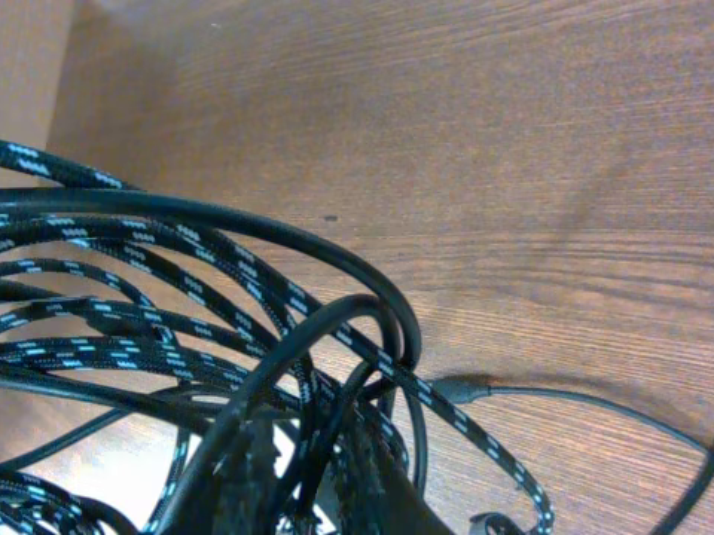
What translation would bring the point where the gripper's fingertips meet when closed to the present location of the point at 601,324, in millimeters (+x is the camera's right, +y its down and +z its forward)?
(139, -4, 176)

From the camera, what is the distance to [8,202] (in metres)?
0.072

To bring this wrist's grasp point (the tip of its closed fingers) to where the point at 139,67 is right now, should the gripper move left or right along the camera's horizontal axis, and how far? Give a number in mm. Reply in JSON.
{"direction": "left", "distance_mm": 267}

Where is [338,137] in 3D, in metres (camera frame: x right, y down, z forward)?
(-0.016, -0.105, 0.389)

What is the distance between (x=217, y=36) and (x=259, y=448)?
52.4 centimetres

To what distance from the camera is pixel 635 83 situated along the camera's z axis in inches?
11.00

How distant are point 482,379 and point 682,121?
175mm

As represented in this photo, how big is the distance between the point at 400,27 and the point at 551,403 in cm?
28.7

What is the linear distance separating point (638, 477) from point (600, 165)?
0.541ft

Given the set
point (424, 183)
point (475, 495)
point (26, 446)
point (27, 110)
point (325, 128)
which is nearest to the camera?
point (475, 495)

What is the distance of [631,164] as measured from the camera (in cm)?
27.5

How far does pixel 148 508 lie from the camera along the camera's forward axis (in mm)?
448

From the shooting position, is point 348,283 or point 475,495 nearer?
point 475,495

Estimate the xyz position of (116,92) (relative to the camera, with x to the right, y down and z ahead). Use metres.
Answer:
(-0.316, -0.231, 0.607)

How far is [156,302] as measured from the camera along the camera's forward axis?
48.5 cm

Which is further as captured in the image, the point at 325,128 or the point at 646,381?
the point at 325,128

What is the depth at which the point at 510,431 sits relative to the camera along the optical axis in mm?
286

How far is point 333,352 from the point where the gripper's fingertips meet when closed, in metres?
0.266

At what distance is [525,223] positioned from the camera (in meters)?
0.300

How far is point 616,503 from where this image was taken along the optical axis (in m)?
0.254

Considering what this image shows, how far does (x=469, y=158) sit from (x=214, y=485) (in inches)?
11.66

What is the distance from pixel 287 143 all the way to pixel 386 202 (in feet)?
0.397

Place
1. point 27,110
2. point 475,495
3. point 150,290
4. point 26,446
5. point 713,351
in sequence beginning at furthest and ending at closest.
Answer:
point 27,110 > point 26,446 > point 150,290 > point 475,495 > point 713,351

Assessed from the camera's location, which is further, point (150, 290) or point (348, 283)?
point (150, 290)

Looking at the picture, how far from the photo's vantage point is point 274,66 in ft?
1.459

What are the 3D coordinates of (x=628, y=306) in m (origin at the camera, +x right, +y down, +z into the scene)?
(0.141, 0.021, 0.265)

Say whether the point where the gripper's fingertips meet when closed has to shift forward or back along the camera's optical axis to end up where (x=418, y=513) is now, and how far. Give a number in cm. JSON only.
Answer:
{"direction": "back", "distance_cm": 3.5}
